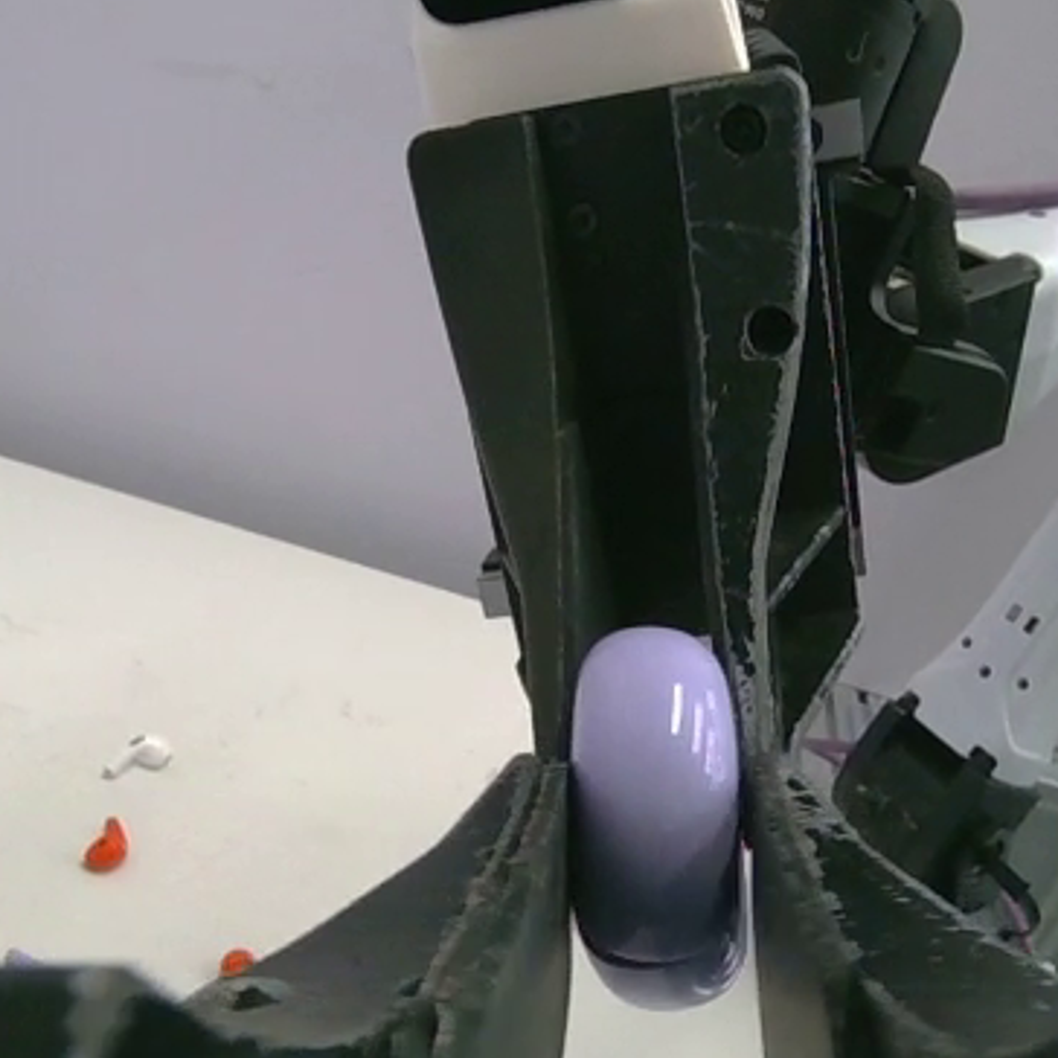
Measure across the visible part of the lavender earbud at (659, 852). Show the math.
Actual size ≈ 4.6 cm
Edge pixels: (659, 629), (659, 1007)
Size in pixels = 1007 - 629 = 378 px
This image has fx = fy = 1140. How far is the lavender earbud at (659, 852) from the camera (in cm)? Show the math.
Distance = focal length · actual size / size in pixels = 1140 · 4.6 / 378 = 13.9 cm
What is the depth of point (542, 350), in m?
0.18
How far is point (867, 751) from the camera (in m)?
0.55
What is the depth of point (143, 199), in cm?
75.3
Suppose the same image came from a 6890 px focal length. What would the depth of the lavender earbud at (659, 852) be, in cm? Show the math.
Distance = focal length · actual size / size in pixels = 6890 · 4.6 / 378 = 83.8 cm
